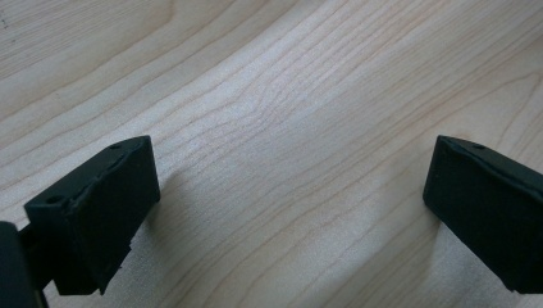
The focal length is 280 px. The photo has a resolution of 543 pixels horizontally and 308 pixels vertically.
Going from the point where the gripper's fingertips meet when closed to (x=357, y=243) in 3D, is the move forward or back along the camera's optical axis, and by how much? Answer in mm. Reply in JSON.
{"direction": "back", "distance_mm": 21}

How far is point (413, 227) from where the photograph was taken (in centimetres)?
9.2

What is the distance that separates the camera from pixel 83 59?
11.7cm

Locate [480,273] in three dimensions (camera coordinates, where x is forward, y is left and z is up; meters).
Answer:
(0.087, -0.066, -0.038)

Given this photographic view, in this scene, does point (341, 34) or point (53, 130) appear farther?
point (341, 34)

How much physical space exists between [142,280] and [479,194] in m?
0.097

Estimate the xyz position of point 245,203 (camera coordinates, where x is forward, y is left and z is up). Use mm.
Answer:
(95, 9, -17)

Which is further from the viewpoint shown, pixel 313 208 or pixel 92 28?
pixel 92 28

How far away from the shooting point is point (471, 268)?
0.087 metres

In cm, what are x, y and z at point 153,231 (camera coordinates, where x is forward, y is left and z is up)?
(9.1, 3.9, -2.5)

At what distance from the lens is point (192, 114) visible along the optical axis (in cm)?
10.8

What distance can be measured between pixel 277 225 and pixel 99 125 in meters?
0.077

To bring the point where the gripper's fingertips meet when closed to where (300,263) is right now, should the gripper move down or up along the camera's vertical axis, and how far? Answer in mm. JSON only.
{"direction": "down", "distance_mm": 33}

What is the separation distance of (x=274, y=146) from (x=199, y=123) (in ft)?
0.100

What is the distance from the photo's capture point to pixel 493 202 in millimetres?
64

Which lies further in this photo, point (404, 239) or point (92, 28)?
point (92, 28)

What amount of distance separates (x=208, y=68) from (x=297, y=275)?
0.086 m

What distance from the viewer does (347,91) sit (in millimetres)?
113

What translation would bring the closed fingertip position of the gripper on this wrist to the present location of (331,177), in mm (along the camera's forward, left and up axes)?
(-13, -11, -6)

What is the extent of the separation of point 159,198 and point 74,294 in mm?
39

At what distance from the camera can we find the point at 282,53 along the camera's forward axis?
12.0 cm

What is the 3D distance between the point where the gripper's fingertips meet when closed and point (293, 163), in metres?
0.011

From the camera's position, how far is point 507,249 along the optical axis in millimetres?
62

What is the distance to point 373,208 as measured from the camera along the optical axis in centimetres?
9.5

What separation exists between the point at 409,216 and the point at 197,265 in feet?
0.234
